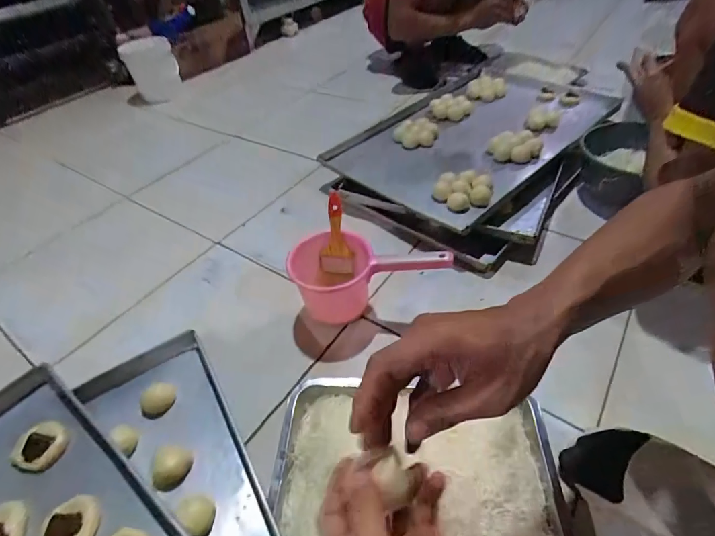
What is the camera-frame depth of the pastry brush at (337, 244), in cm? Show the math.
Edges: (336, 191), (336, 274)
Real size parallel to the image plane ≈ 14.6 cm
Size in pixels = 274 - 191 = 83 px
Focal length ≈ 380 px
Distance = focal length * real size / size in pixels = 380 * 14.6 / 83 = 66.8 cm
